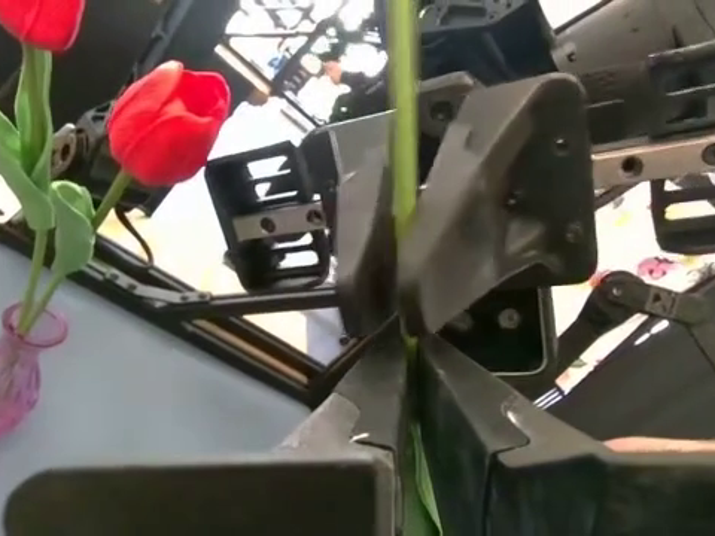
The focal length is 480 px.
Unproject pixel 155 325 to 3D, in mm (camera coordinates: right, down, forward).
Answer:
(-222, 63, 533)

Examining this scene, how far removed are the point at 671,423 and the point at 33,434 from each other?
2.090 metres

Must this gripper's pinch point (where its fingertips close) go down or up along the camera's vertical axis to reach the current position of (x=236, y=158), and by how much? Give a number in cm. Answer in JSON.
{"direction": "up", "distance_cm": 6.0}

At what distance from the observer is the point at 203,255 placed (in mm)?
678

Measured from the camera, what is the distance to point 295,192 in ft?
0.587

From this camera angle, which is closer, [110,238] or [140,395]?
[140,395]

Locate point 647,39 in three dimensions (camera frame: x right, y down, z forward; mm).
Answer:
(117, -93, 192)

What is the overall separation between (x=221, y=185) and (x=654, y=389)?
2.190m

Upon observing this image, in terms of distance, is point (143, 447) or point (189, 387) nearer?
point (143, 447)

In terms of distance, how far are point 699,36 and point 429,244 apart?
6.42 inches

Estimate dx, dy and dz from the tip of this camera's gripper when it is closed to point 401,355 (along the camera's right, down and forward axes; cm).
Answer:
(-0.4, -0.4, -1.9)

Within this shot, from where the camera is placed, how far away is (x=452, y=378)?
0.079 metres

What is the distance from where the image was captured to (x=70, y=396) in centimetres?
40.7

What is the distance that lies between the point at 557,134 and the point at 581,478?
0.377 feet

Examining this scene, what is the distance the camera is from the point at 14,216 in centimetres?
46.7

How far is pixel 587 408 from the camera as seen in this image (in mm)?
2043

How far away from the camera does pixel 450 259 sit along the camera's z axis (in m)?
0.109

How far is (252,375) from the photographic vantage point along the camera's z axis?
1.933 ft

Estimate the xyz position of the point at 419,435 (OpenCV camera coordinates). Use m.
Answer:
(0.012, 0.033, 0.094)

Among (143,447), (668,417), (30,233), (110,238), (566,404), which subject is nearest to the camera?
(143,447)

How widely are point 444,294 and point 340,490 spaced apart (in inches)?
2.97

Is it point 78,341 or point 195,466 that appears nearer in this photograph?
point 195,466

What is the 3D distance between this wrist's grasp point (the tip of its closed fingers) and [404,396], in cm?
3.4

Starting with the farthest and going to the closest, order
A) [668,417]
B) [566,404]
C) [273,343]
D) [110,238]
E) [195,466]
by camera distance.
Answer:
[566,404]
[668,417]
[273,343]
[110,238]
[195,466]

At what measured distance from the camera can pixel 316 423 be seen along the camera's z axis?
6.5cm

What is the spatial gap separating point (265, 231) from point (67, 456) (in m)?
0.311

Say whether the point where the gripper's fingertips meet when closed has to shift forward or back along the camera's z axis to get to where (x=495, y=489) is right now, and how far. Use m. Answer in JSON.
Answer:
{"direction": "back", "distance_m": 0.053}
